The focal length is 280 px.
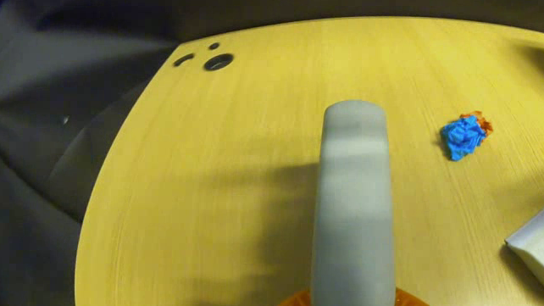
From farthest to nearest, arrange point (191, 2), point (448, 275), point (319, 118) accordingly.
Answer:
point (191, 2), point (319, 118), point (448, 275)

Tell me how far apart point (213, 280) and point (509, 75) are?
496 millimetres

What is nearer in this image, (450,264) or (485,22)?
(450,264)

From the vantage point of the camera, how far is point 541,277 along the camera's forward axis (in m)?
0.112

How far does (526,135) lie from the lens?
0.211 meters

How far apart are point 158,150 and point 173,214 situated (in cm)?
11.0

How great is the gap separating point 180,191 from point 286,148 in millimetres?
126

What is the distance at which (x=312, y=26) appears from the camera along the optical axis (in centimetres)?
45.3

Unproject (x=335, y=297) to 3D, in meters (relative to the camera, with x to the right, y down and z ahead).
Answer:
(0.022, 0.066, 0.094)

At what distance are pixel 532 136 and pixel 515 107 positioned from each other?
2.32 inches

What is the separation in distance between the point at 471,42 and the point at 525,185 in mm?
330

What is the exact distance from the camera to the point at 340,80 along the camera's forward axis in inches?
13.26

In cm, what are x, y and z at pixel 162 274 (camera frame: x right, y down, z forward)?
(-11.6, 12.7, 22.7)

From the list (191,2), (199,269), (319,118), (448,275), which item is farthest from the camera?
(191,2)

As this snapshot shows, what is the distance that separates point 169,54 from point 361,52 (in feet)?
1.293

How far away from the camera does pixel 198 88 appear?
1.319 ft

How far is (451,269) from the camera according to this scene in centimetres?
16.2

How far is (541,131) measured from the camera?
20.6cm

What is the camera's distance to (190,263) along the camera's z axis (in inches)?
8.91

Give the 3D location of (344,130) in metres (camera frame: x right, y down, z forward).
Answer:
(0.038, -0.014, 0.139)

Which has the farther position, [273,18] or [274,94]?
[273,18]

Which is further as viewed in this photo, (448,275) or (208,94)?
(208,94)

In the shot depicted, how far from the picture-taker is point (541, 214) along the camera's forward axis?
5.74 inches
